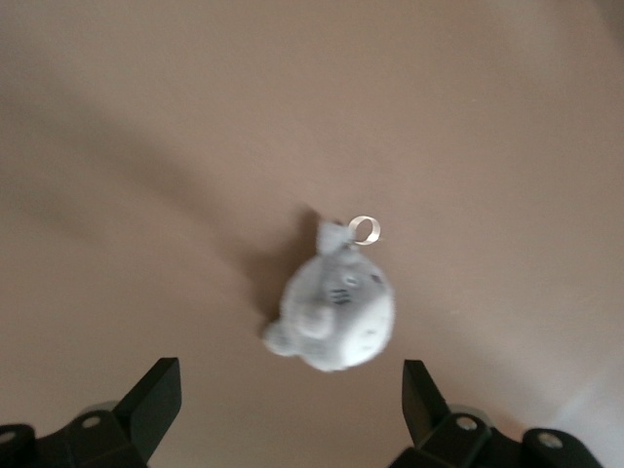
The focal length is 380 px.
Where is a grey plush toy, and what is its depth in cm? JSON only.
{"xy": [336, 319], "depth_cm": 25.2}
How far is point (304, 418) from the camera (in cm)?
35.8
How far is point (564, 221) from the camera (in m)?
0.38
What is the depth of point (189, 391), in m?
0.31
